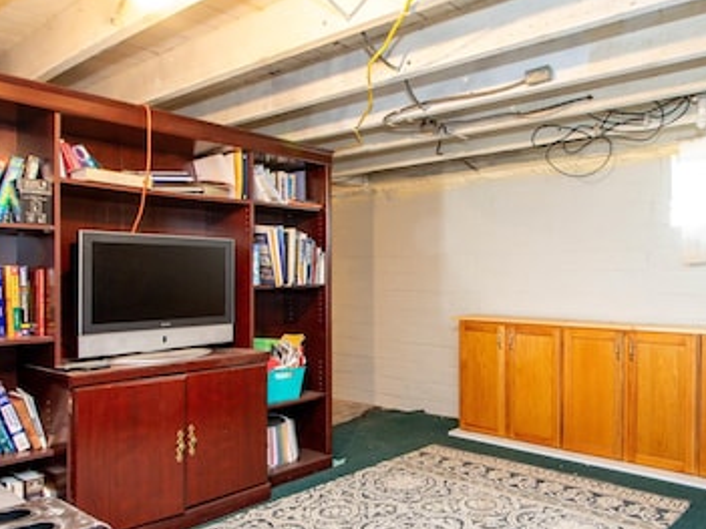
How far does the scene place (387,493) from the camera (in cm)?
309

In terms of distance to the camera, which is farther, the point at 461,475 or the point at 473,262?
the point at 473,262

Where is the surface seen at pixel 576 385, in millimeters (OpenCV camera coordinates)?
(1468, 790, 3584)

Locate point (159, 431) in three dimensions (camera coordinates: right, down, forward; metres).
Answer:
(-0.84, 0.76, 2.80)

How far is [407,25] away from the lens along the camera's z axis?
260 cm

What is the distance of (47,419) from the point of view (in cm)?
274

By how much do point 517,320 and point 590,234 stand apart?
2.71 ft

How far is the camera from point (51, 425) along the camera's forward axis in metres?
2.71

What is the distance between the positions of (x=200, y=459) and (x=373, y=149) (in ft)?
7.51

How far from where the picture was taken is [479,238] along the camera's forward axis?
15.3 ft

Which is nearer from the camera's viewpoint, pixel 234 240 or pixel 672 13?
pixel 672 13

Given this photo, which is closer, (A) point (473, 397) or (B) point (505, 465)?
(B) point (505, 465)

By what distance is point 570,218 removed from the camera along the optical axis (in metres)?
4.11

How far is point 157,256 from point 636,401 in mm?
2787

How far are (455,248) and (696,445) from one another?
2.45 metres

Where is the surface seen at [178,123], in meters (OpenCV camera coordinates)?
(-0.80, -0.66, 3.10)

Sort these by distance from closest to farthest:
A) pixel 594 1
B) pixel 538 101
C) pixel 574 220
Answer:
pixel 594 1
pixel 538 101
pixel 574 220

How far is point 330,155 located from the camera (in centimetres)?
371

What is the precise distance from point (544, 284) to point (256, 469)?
7.95 feet

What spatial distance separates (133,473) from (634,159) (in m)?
3.43

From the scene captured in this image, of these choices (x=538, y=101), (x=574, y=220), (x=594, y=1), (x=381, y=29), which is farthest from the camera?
(x=574, y=220)

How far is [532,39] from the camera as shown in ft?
7.35

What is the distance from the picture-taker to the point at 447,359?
4.90 metres
